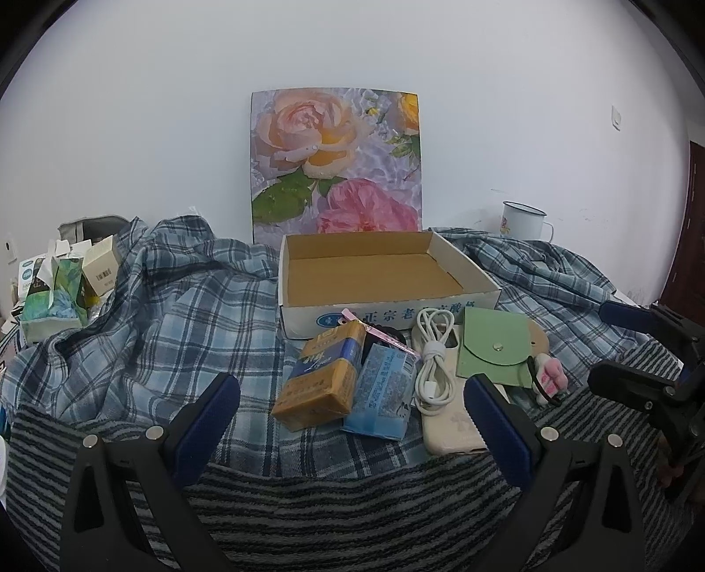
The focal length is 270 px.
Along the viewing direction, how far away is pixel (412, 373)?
Estimated at 19.4 cm.
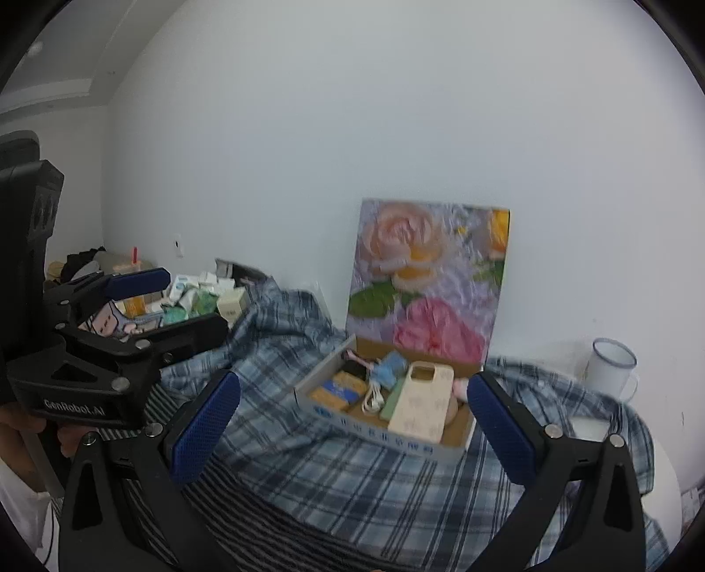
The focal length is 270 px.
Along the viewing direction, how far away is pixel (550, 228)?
Estimated at 39.7 cm.
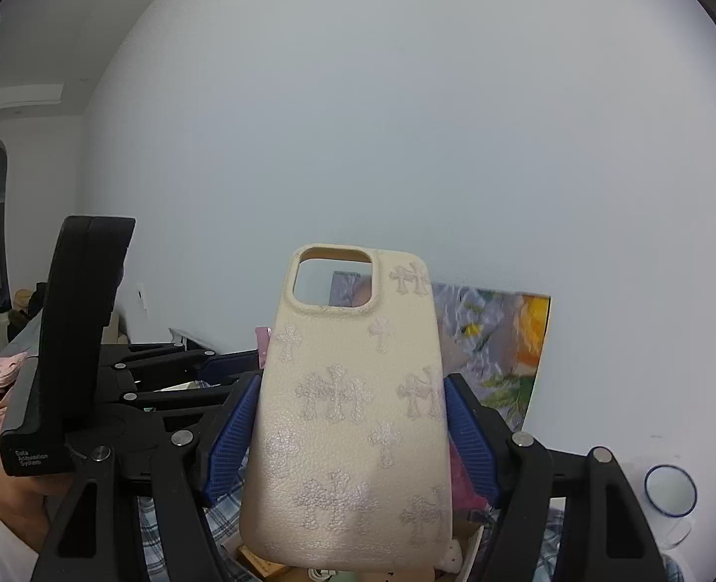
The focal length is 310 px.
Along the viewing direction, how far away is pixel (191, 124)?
Estimated at 61.0 cm.
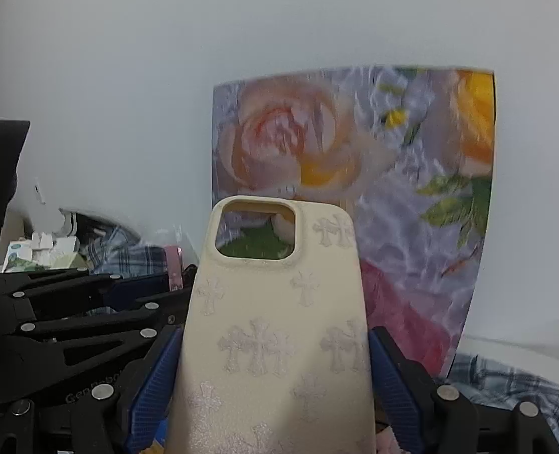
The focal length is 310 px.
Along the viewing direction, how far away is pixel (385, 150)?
Estimated at 25.1 cm.
